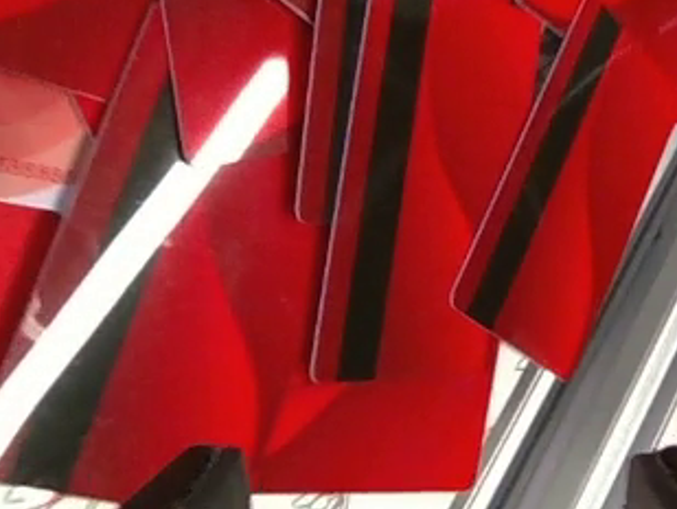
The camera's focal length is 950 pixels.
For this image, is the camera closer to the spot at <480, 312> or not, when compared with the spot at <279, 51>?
no
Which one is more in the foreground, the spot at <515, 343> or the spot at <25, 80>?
the spot at <25, 80>
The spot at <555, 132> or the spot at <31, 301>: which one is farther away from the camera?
the spot at <555, 132>
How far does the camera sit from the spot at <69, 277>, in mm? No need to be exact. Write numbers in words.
one hundred sixty-seven millimetres
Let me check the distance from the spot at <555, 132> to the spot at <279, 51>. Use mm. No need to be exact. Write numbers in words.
seventy-nine millimetres
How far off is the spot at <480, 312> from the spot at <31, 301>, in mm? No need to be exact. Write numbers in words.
one hundred one millimetres
